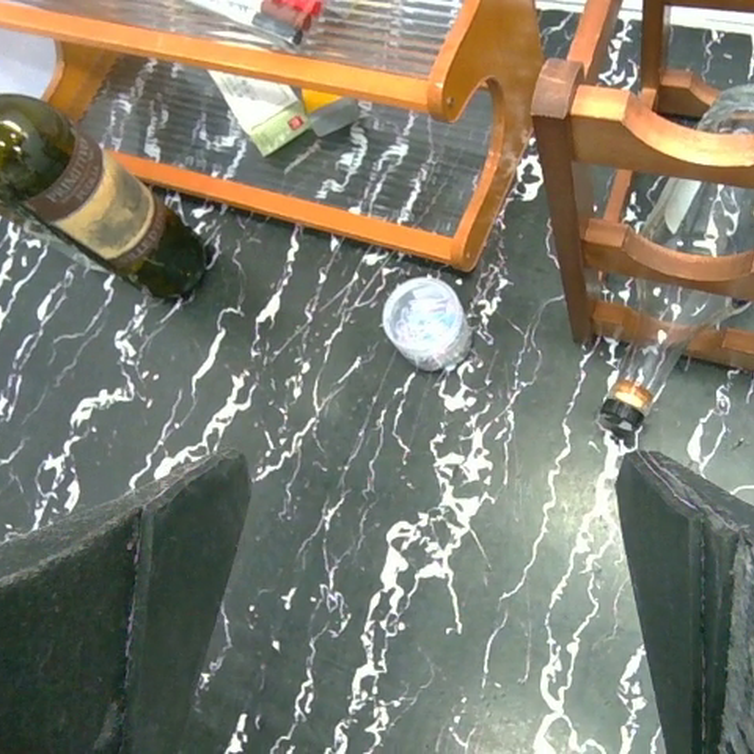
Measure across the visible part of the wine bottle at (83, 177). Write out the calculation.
Real size ≈ 6.7 cm
Endpoints: (50, 228), (102, 149)
Apparent size = sqrt((102 - 50)^2 + (228 - 149)^2) = 95 px
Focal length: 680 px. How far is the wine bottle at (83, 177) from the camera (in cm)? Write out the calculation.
Depth = focal length * real size / apparent size = 680 * 6.7 / 95 = 48.0 cm
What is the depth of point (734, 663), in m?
0.088
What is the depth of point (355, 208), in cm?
60.9
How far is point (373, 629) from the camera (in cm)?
49.5
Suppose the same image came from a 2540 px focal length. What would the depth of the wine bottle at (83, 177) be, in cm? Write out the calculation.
Depth = focal length * real size / apparent size = 2540 * 6.7 / 95 = 179.1 cm
